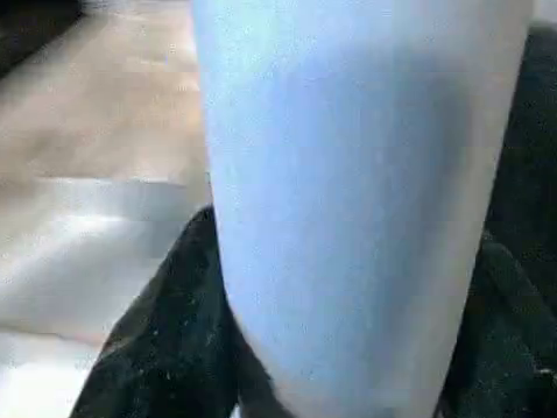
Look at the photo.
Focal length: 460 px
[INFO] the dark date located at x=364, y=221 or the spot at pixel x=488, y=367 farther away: No dark date in this image.
[INFO] white tube leg (x, y): x=357, y=136
[INFO] Euclidean distance the spot at pixel x=244, y=395 to the spot at pixel x=513, y=275: 0.049 metres.
